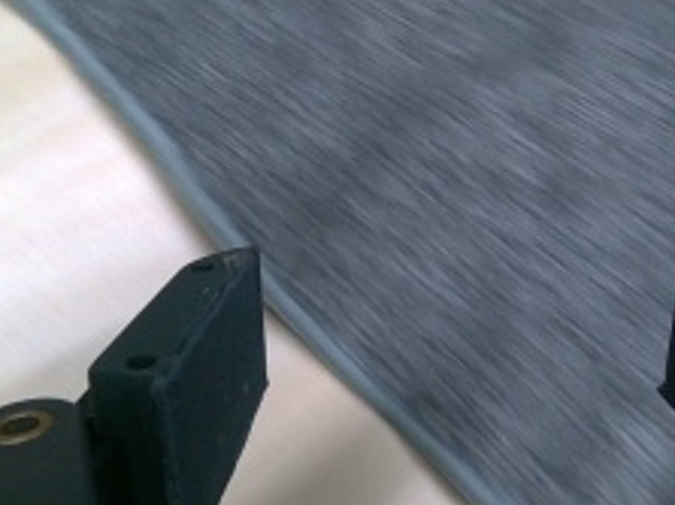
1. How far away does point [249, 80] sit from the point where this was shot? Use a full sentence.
From where the picture was taken, point [249, 80] is about 7.1in away.
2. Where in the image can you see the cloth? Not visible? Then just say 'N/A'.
[558, 170]
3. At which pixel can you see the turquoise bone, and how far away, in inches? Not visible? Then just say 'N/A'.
N/A
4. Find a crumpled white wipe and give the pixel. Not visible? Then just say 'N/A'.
N/A
